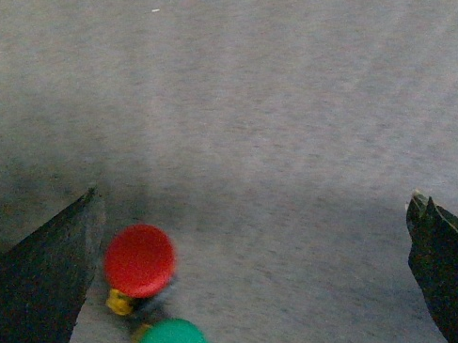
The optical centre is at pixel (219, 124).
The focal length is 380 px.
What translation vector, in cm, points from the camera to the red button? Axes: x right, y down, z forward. (-4.2, 7.0, 19.5)
